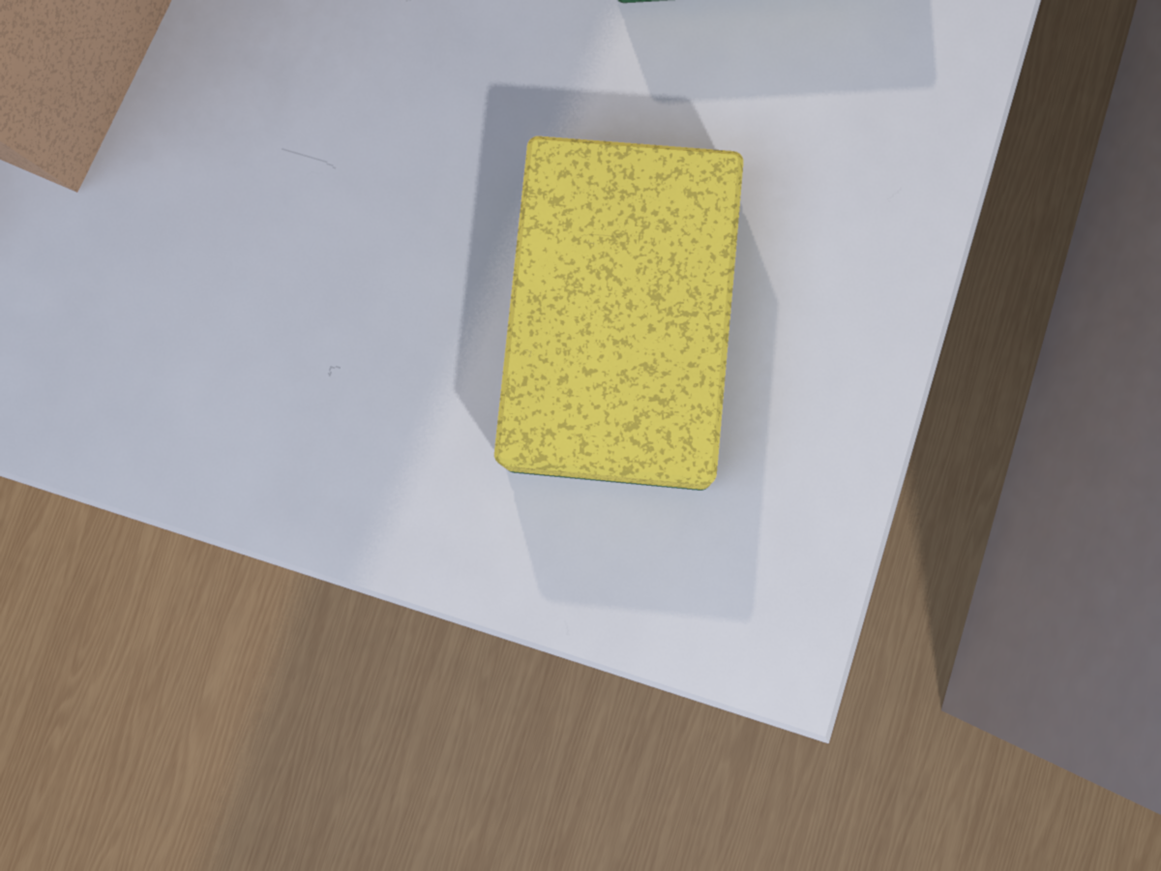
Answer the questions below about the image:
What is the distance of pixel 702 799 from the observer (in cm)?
115.9

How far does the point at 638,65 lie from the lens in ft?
1.332

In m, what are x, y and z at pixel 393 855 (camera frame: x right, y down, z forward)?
(-0.192, 0.431, 1.168)

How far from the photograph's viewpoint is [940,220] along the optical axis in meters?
0.394

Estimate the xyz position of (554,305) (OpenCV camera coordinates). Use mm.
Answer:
(-8, -42, 365)

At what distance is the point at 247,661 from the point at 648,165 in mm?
965

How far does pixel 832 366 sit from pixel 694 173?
0.082m

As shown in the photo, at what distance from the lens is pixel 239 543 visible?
1.291 ft

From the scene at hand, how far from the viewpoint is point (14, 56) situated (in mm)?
352

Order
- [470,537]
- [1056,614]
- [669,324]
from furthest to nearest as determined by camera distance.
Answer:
[1056,614] > [470,537] > [669,324]

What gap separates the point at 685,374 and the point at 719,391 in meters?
0.012

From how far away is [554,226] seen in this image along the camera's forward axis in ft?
1.208

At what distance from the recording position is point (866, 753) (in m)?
1.156

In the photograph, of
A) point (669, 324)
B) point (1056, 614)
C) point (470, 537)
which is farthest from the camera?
point (1056, 614)

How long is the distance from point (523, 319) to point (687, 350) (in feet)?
0.174

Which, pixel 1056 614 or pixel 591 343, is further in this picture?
pixel 1056 614

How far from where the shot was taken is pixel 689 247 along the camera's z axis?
36.5cm

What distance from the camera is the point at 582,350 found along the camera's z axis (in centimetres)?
36.3

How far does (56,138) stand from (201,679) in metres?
0.913

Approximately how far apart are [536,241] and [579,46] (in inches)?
3.44

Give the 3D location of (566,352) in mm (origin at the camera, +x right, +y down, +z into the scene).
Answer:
(-4, -26, 363)

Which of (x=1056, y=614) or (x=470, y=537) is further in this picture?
(x=1056, y=614)
